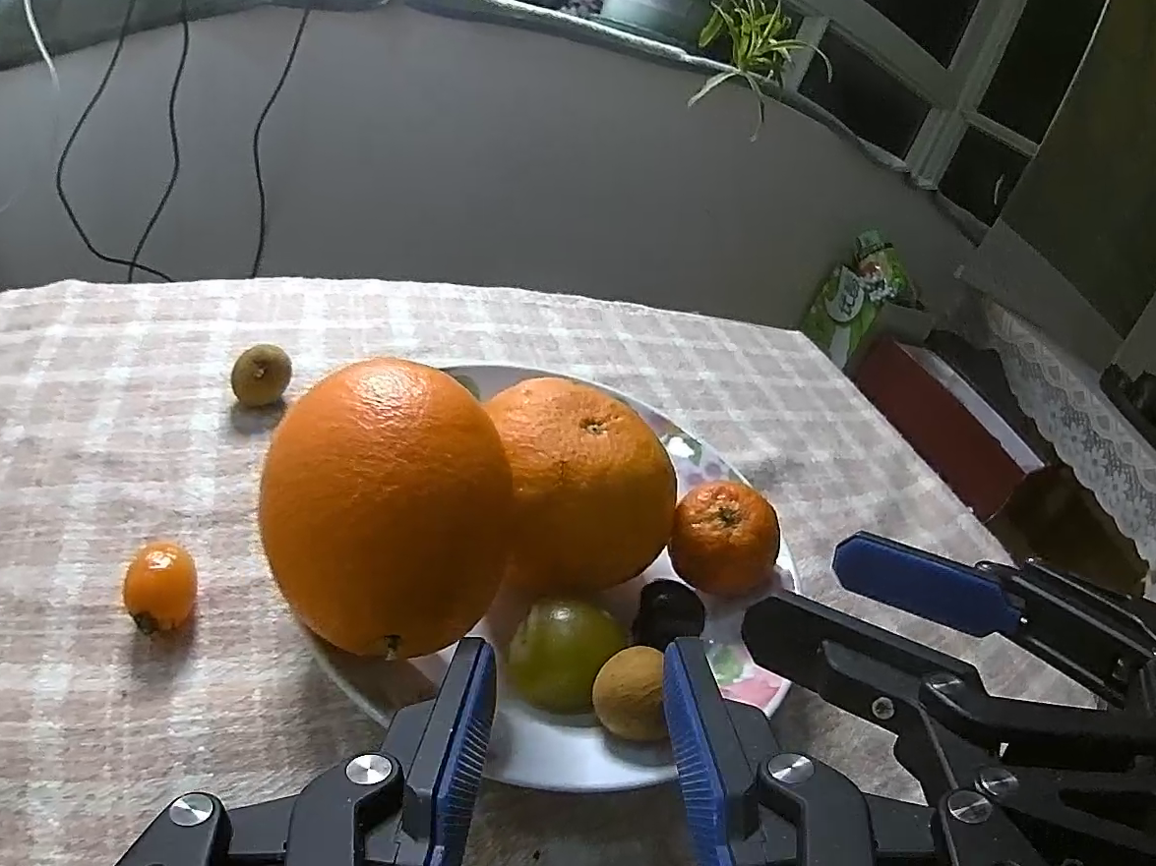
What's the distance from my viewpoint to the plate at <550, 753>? Seen from the camera, the plate at <550, 753> lies at a depth of 14.3 cm.
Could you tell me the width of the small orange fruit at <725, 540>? Side to side, the width of the small orange fruit at <725, 540> is about 3.7 cm.
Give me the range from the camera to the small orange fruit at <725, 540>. The small orange fruit at <725, 540> has a depth from the camera of 19.2 cm.
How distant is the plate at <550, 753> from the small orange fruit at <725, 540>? As the crow flies, the small orange fruit at <725, 540> to the plate at <550, 753> is 8.9 cm.
